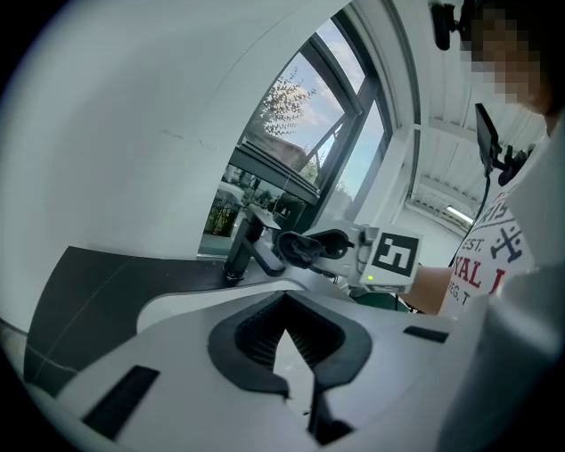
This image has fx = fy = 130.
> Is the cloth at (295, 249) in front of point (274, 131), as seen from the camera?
Yep
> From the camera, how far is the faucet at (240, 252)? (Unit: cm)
Roughly 31.0 centimetres
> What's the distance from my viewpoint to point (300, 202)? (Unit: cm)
Roughly 108.1 centimetres
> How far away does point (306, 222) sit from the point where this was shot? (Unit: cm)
Roughly 106.4 centimetres
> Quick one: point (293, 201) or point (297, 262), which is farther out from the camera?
Point (293, 201)
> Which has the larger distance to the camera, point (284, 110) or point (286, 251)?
Point (284, 110)
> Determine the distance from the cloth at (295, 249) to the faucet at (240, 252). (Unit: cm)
Roughly 16.5 centimetres
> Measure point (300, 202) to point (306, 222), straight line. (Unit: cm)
Roughly 16.6 centimetres
